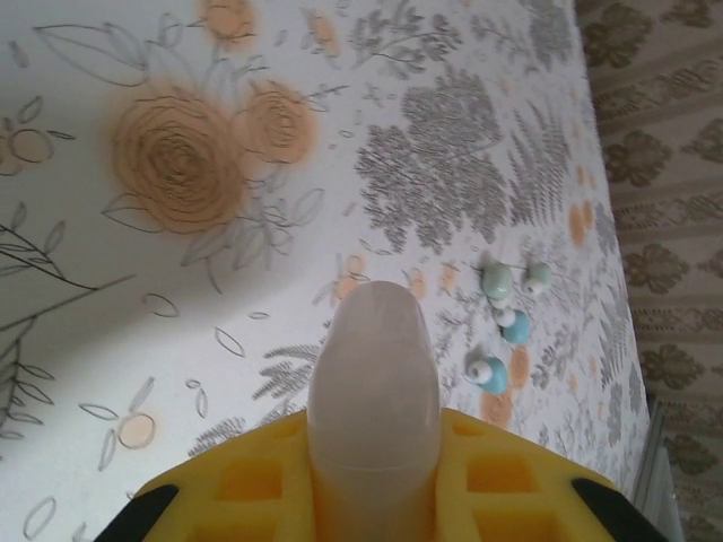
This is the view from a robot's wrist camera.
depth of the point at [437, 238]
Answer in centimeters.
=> 23.1 centimeters.
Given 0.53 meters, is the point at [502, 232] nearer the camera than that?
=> Yes.
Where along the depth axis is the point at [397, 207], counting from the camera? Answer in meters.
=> 0.208 meters.
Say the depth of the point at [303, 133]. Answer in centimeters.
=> 16.9 centimeters.
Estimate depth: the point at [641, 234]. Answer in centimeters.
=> 54.8 centimeters.
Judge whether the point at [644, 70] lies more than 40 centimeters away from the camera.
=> Yes.
